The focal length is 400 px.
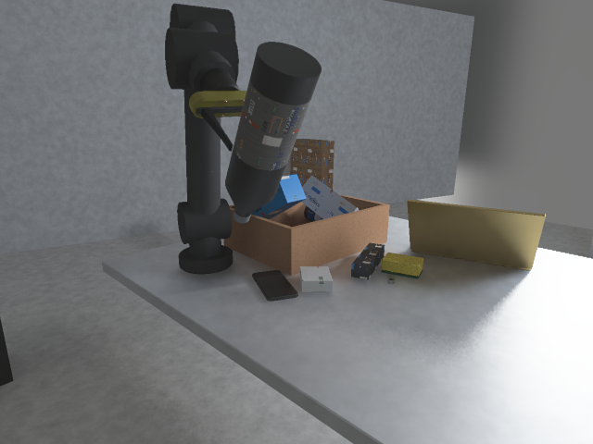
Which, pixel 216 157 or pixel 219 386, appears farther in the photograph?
pixel 219 386

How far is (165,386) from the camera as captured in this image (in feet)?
6.136

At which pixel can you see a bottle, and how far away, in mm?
[269,124], 547 mm

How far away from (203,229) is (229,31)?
0.446 metres

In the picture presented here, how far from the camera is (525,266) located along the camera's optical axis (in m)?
1.039

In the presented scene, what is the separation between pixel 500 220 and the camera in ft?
3.171

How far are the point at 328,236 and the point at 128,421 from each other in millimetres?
1253

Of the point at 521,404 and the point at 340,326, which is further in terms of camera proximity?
the point at 340,326

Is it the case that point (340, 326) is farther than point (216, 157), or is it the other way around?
point (216, 157)

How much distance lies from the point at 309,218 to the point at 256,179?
692 millimetres

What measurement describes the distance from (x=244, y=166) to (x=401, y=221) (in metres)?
1.002

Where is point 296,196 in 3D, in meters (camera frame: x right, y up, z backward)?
(-0.001, 0.067, -1.068)

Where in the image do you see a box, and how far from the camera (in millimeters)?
(315, 279), 904 millimeters

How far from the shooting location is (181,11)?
0.790m

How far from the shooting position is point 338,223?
1076 mm

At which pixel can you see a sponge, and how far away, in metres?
(402, 265), 0.991 metres

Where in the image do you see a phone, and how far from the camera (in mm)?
(274, 285), 920 mm

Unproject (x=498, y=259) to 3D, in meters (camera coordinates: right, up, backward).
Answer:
(0.531, -0.098, -1.059)

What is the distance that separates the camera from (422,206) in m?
1.037

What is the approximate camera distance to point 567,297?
0.894 meters

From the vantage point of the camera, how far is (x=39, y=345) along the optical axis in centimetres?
217.8
